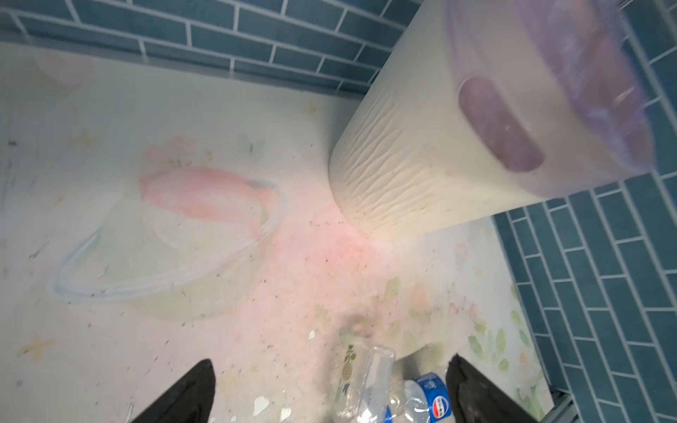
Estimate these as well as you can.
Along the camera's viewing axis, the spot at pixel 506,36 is 15.8 cm out.
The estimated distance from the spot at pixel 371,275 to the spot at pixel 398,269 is 6.4 cm.
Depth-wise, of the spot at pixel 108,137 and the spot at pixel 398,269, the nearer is the spot at pixel 108,137.
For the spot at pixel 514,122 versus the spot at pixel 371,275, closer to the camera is the spot at pixel 514,122.
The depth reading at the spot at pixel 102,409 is 23.8 cm.
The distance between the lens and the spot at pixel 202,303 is 29.7 cm.
